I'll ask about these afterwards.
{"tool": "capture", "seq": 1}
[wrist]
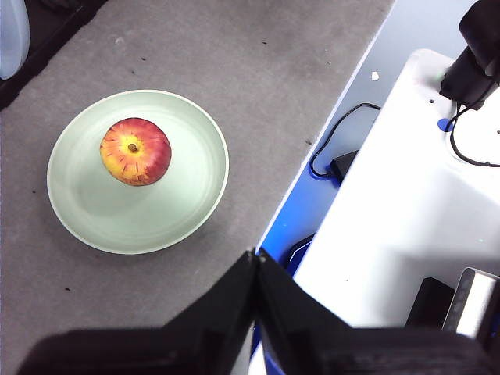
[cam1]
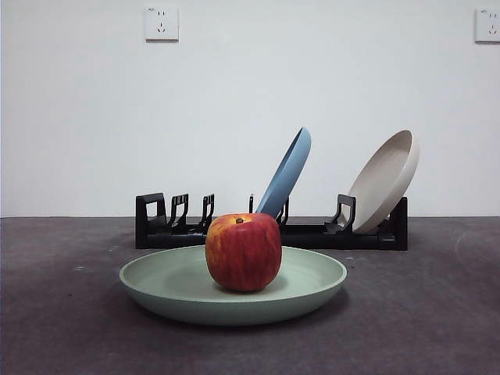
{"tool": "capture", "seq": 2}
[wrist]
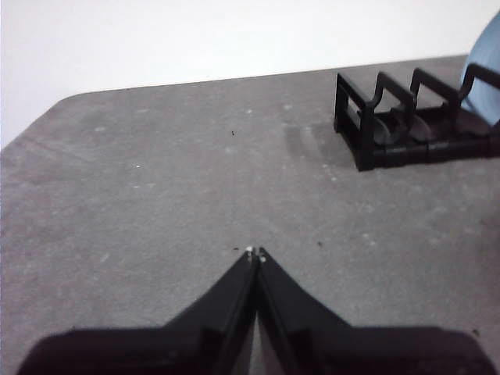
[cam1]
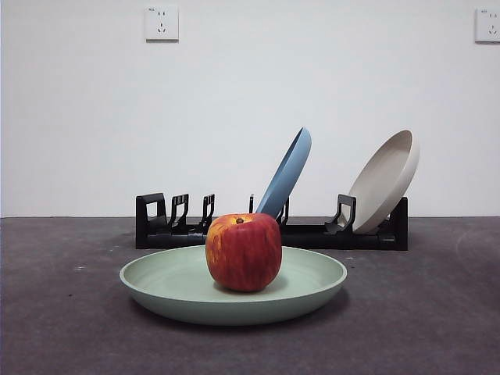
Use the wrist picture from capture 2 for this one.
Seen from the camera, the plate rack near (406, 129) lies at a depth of 0.398 m.
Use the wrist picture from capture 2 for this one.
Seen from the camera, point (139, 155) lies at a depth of 0.466 m.
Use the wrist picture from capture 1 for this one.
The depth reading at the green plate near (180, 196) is 0.409 m.
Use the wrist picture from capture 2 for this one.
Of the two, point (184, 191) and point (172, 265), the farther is point (184, 191).
